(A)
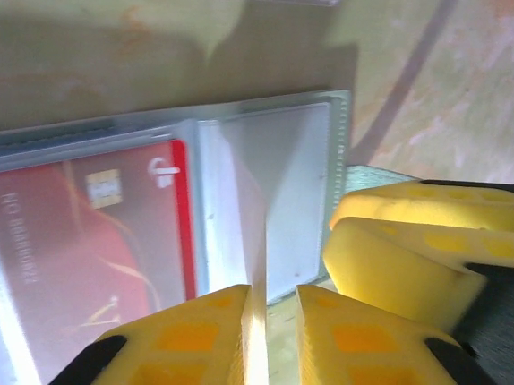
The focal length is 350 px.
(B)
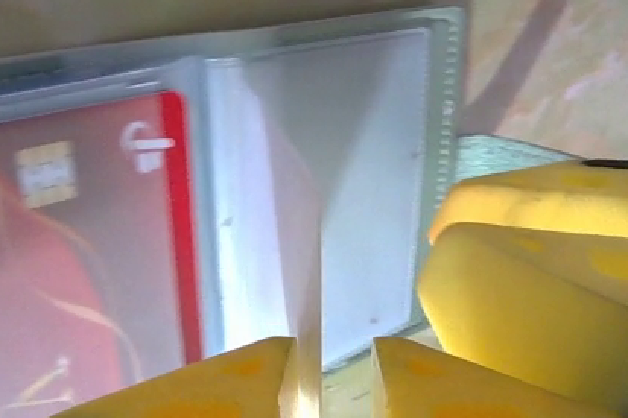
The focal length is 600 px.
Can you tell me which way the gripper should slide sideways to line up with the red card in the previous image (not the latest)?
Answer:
left
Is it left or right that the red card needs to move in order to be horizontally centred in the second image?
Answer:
right
